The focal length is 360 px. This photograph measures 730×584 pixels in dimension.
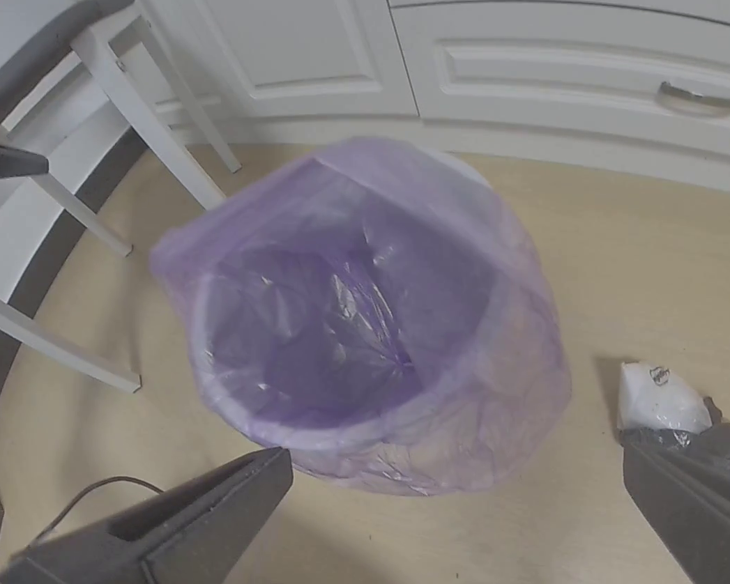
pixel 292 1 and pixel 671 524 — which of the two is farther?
pixel 292 1

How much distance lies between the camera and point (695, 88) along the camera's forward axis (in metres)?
0.270

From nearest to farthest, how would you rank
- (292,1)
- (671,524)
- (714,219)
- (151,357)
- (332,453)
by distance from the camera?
(671,524) < (332,453) < (714,219) < (292,1) < (151,357)

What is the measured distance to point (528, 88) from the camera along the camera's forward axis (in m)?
0.406

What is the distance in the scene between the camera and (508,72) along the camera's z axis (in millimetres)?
396

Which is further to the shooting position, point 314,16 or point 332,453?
point 314,16

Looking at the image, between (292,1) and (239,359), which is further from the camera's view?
(292,1)

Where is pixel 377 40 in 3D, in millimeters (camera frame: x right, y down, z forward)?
(3, -350, 445)

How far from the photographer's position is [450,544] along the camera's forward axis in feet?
1.070

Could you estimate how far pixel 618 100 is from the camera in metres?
0.349

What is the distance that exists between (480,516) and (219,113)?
886 millimetres

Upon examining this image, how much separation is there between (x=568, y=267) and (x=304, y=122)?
561 millimetres

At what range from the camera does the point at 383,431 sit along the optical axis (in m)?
0.175

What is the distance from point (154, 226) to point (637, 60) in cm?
97.3

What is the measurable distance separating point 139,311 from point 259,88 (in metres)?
0.487

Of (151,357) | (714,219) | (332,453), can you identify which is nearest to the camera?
(332,453)

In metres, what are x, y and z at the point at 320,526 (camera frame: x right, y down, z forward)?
(-0.062, 0.269, 0.385)

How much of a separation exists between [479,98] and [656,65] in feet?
0.796

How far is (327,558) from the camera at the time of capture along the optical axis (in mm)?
364

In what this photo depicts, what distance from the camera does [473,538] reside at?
0.321 m

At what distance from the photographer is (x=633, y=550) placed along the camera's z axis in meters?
0.249

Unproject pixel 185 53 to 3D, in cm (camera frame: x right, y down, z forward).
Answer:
(-38.0, -45.9, 62.0)

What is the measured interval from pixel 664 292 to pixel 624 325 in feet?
0.249
